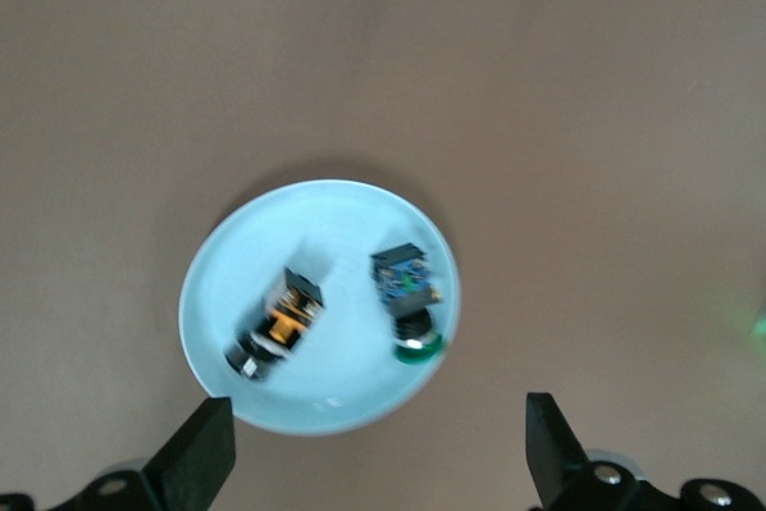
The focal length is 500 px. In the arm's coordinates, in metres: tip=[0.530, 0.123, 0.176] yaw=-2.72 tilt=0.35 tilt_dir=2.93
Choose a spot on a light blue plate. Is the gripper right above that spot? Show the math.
Light blue plate: pixel (320, 229)
Spot straight below the gripper: (321, 235)
Error right in the image ~ 0.001 m
Error up in the image ~ 0.004 m
Image right, in the arm's axes = (cos(yaw), sin(yaw)) = (cos(-2.72), sin(-2.72)) = (-0.912, -0.409)
Image up, in the arm's axes = (-sin(yaw), cos(yaw)) = (0.409, -0.912)
Move = error right * image right + error up * image up = 0.001 * (-0.912, -0.409) + 0.004 * (0.409, -0.912) = (0.001, -0.004) m
Goal = tip + move = (0.530, 0.123) + (0.001, -0.004) = (0.531, 0.119) m
Distance to move = sqrt(0.001**2 + (-0.004)**2) = 0.004 m
Lined up (within 0.02 m)? 0.004 < 0.02, so yes
